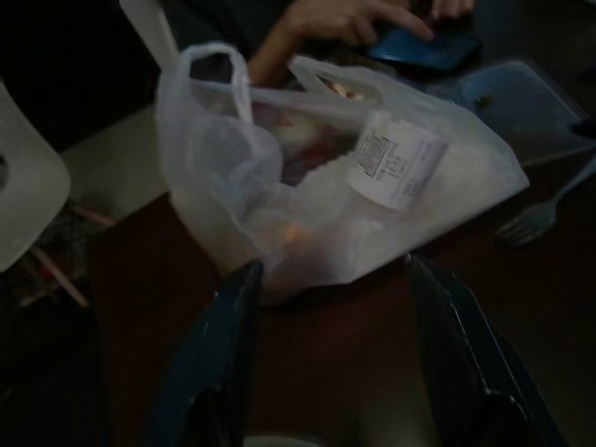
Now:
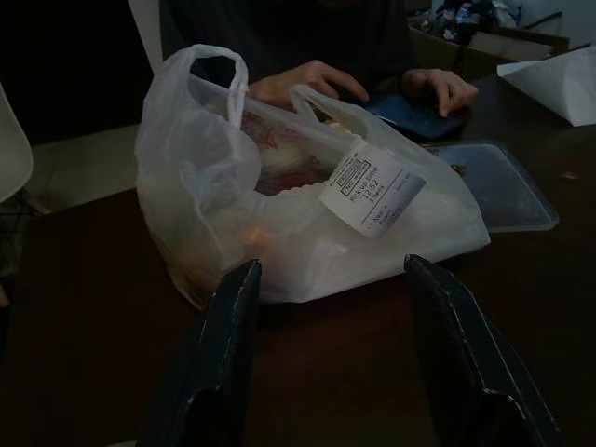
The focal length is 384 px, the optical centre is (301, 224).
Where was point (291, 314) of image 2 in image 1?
[340, 290]
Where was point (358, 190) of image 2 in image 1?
[382, 169]
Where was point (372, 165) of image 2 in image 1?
[391, 141]
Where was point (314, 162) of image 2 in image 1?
[331, 130]
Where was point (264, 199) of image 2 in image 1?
[292, 192]
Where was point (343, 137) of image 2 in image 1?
[356, 107]
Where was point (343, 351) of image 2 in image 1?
[396, 319]
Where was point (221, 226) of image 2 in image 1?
[258, 230]
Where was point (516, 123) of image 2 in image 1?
[543, 27]
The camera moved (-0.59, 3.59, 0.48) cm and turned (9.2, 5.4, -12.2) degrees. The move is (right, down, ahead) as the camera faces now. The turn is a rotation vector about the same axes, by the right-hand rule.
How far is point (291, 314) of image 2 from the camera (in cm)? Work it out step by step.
Same point in image 1: (340, 290)
Lens distortion: small
Corrected for the turn = (340, 290) rotated by (-9.2, -5.4, 12.2) degrees = (283, 358)
Parallax in y = 358 - 314 = 44 px
Pixels from centre = 358 - 224 = 134 px
Depth = (focal length * move down - pixels from centre * move ahead) / parallax = (384 * 3.59 - 134 * 0.48) / 44 = (1378.56 - 64.32) / 44 = 1314.24 / 44 = 29.9 cm
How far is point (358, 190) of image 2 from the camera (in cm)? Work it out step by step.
Same point in image 1: (382, 169)
Lens distortion: small
Corrected for the turn = (382, 169) rotated by (-9.2, -5.4, 12.2) degrees = (348, 245)
Parallax in y = 245 - 190 = 55 px
Pixels from centre = 245 - 224 = 21 px
Depth = (focal length * move down - pixels from centre * move ahead) / parallax = (384 * 3.59 - 21 * 0.48) / 55 = (1378.56 - 10.08) / 55 = 1368.48 / 55 = 24.9 cm
